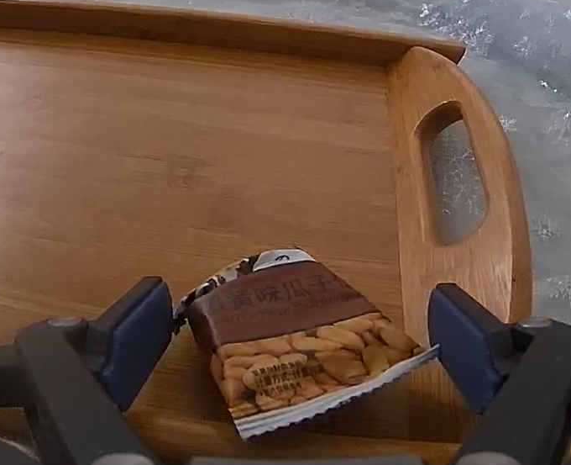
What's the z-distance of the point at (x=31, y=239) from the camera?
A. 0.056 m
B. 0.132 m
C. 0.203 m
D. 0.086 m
C.
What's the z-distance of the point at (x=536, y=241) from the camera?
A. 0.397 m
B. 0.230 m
B.
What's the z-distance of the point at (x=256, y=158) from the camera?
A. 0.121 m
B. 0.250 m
B.
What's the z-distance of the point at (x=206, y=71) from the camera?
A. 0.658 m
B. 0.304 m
B.
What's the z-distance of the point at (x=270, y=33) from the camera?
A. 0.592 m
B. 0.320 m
B.
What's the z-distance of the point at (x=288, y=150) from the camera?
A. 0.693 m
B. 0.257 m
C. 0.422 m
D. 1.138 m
B.
